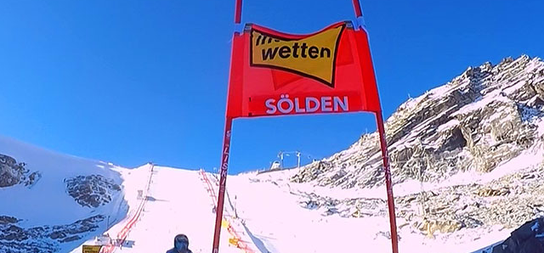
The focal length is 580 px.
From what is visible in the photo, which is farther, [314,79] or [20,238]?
[20,238]

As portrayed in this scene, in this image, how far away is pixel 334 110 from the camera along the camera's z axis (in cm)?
1013

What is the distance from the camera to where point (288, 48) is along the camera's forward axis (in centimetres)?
1057

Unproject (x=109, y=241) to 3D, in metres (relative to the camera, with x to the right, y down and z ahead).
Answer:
(-14.55, 10.27, 50.27)

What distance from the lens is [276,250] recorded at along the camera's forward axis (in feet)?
170

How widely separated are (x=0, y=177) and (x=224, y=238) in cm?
3963

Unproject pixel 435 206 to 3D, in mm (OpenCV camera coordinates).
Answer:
(17349, 8562, 61858)

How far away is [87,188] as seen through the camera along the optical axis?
75.4 metres

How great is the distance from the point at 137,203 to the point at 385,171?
205 feet

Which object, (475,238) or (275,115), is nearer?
(275,115)

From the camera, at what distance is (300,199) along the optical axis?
77.2 m

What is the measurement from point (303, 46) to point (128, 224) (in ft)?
167

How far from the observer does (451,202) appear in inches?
2486

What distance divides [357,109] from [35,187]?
7471 cm

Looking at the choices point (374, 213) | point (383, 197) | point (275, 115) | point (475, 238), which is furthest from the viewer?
point (383, 197)

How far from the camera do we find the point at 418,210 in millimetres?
62367

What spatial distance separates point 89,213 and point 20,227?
29.7ft

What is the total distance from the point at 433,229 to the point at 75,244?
110ft

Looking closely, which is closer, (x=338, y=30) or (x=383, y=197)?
(x=338, y=30)

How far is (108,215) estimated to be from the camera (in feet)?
211

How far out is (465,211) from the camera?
5725 centimetres

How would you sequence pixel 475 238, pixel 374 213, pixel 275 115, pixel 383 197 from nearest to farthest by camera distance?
pixel 275 115, pixel 475 238, pixel 374 213, pixel 383 197

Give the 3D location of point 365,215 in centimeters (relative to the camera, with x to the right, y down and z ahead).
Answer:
(1062, 1018, 6614)
